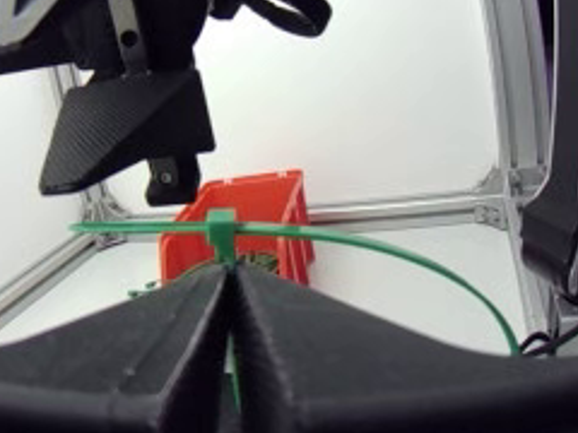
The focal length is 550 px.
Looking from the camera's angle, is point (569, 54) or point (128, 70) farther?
point (569, 54)

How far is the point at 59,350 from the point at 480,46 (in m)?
0.760

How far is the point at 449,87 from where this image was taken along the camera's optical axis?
743 millimetres

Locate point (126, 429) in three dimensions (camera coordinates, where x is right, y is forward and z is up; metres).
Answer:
(-0.012, 0.038, -0.017)

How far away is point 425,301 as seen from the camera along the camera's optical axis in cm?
61.1

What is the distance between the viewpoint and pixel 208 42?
0.805 metres

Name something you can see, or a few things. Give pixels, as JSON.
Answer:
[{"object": "tie", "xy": [217, 236]}]

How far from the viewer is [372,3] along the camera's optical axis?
2.369 ft

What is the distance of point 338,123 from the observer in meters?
0.807

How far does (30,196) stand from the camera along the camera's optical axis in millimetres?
835

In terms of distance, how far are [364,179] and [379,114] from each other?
10.4cm

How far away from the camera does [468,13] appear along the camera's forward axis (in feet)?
2.278

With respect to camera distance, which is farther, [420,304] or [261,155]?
[261,155]

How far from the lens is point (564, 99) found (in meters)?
0.352

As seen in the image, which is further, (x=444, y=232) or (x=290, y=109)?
(x=290, y=109)

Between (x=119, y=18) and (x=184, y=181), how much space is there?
7.1 cm

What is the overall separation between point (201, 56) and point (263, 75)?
107 mm

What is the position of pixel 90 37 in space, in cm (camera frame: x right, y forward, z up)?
(-7.3, 18.3, 6.5)
